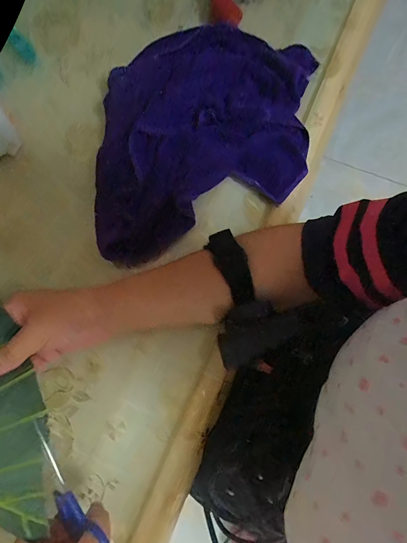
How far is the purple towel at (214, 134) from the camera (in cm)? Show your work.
Opposite edges: (162, 36), (162, 255)
Actual size ~ 24.1 cm
Size in the image = 255 - 36 = 219 px
Focal length ~ 320 px
Distance = focal length * actual size / size in the image = 320 * 24.1 / 219 = 35.2 cm
